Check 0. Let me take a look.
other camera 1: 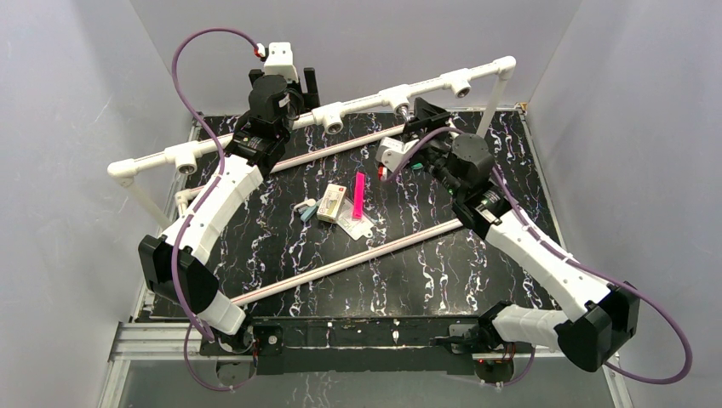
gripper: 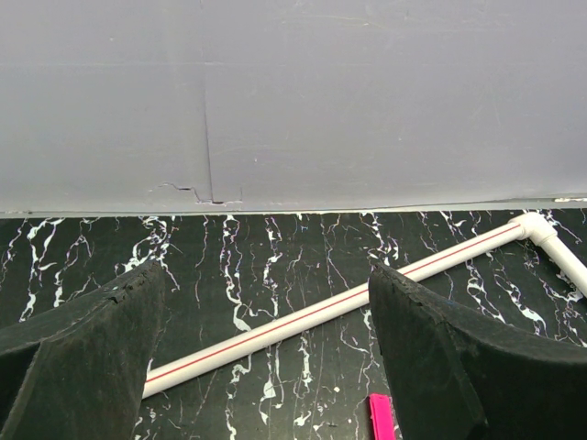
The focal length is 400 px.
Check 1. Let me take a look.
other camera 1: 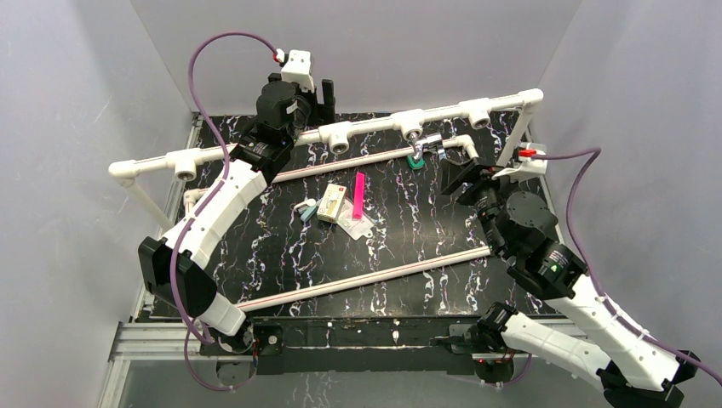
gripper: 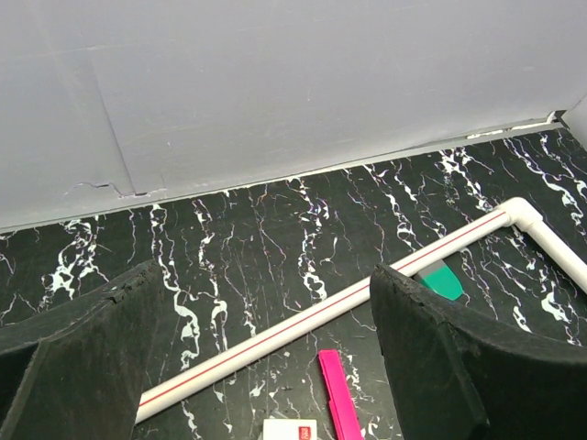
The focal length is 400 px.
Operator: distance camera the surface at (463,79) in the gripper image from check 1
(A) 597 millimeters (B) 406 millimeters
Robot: (A) 597 millimeters
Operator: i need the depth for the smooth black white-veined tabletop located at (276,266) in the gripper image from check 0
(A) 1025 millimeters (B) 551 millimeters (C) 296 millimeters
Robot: (B) 551 millimeters
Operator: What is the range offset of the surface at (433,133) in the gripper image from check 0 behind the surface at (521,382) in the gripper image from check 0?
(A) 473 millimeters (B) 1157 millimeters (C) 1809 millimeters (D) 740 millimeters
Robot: (A) 473 millimeters
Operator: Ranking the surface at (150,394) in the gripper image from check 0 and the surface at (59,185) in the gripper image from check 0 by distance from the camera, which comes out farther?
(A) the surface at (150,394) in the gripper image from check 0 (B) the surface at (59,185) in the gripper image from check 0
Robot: (B) the surface at (59,185) in the gripper image from check 0
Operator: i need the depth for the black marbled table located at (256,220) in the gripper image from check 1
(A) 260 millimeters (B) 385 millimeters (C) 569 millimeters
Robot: (C) 569 millimeters
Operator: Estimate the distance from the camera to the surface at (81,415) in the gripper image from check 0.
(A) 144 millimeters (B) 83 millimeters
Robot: (B) 83 millimeters
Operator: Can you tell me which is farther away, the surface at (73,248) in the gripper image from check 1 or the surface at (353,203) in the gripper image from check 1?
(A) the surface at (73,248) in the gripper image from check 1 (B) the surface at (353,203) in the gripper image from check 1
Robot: (B) the surface at (353,203) in the gripper image from check 1
